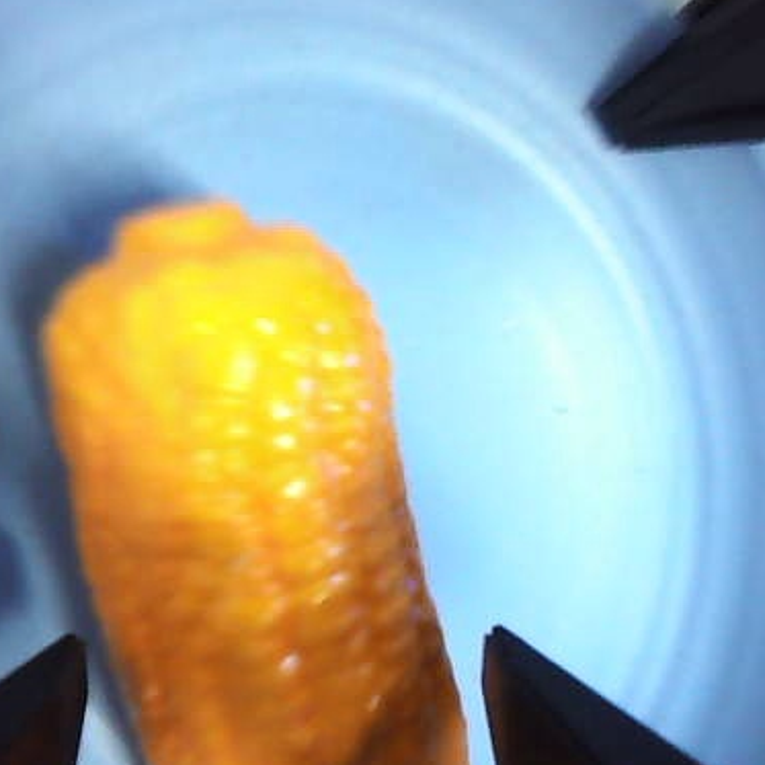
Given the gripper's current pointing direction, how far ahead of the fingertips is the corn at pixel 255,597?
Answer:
0.3in.
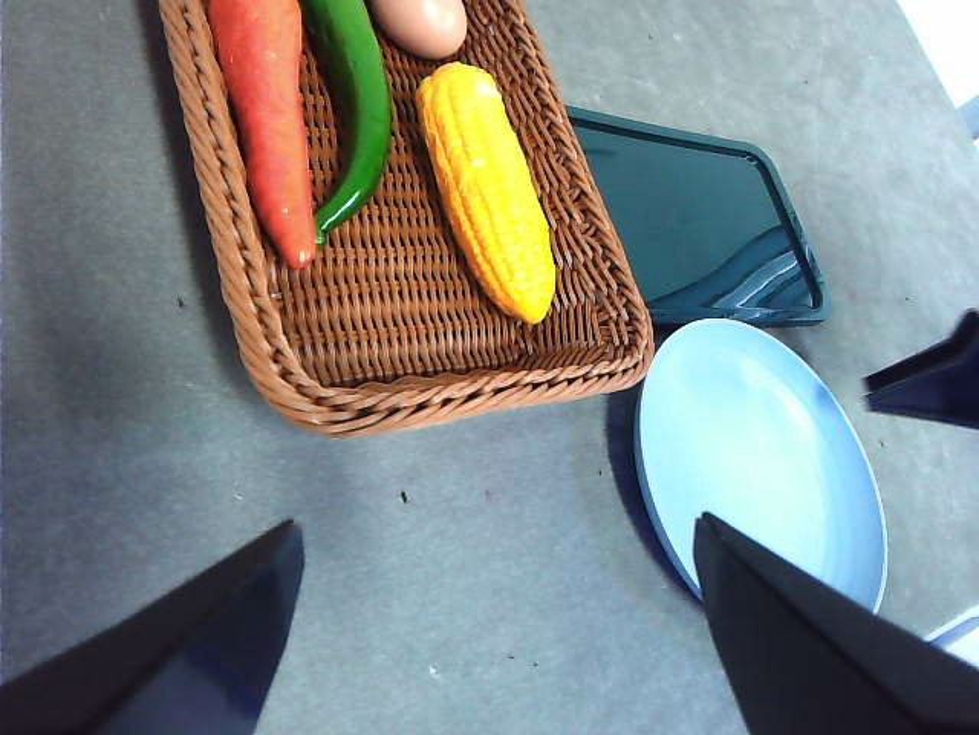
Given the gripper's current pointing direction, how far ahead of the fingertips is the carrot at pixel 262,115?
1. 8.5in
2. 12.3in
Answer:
1
